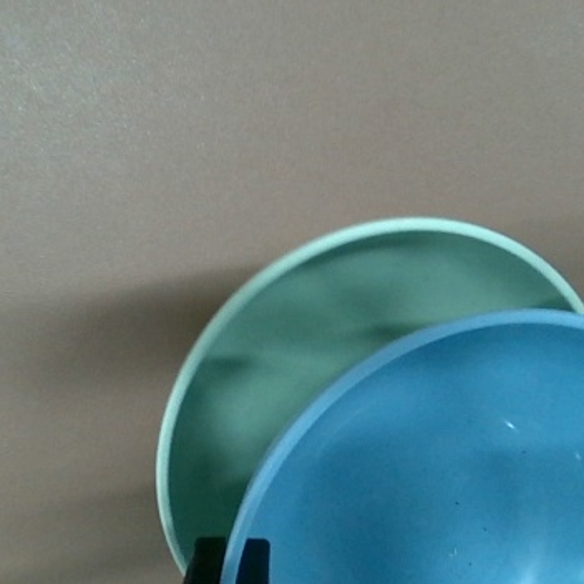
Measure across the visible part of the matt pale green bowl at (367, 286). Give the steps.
Physical span ≈ 13.1 cm
Opposite edges: (157, 461), (506, 238)
Span in the image = √((506 − 157)² + (461 − 238)²) = 414 px
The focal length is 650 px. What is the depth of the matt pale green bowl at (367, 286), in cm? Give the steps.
Depth = focal length × physical span ÷ span in the image = 650 × 13.1 ÷ 414 = 20.6 cm
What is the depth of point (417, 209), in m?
0.223
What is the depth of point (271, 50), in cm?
20.4
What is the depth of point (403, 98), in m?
0.215
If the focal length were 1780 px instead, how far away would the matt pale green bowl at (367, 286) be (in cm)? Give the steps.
Depth = focal length × physical span ÷ span in the image = 1780 × 13.1 ÷ 414 = 56.3 cm
